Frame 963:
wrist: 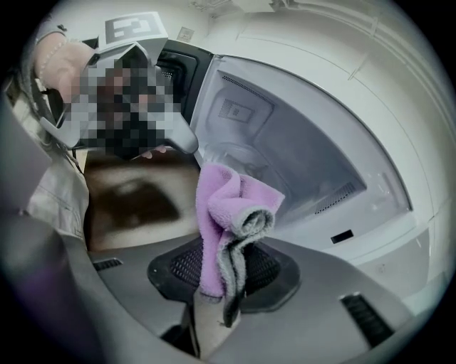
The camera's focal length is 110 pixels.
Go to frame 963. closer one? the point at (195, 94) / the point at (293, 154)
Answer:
the point at (195, 94)
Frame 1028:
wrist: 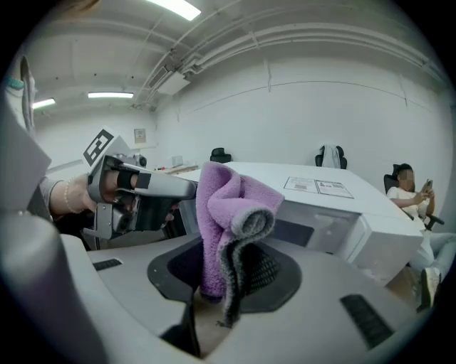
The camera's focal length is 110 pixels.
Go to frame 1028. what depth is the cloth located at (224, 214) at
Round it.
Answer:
about 8 centimetres
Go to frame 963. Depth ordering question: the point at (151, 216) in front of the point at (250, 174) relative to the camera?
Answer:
yes
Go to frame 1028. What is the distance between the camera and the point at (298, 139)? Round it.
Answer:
about 139 centimetres
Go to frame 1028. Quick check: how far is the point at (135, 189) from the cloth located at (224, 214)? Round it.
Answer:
about 11 centimetres
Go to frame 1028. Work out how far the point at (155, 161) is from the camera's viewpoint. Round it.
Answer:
about 400 centimetres
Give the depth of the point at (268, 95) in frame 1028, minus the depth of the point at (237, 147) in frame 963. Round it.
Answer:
110 centimetres
